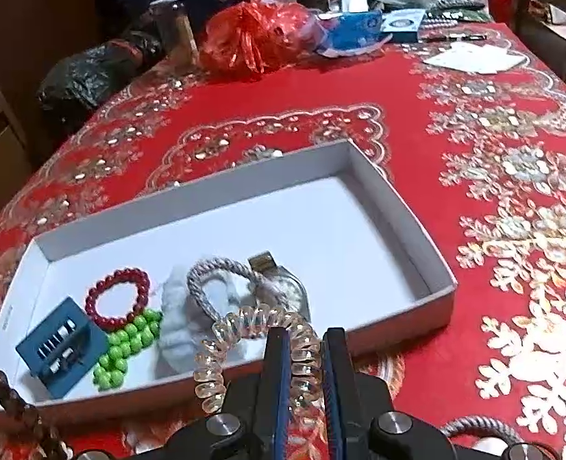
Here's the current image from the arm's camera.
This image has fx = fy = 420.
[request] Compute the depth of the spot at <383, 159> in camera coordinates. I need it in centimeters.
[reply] 42.1
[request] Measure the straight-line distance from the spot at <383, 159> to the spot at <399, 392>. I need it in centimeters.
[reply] 26.0
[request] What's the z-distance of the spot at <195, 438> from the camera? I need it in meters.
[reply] 0.075
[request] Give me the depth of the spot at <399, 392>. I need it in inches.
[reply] 8.8
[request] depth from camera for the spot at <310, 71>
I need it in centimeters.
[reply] 69.7
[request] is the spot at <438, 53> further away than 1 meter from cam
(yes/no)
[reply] no
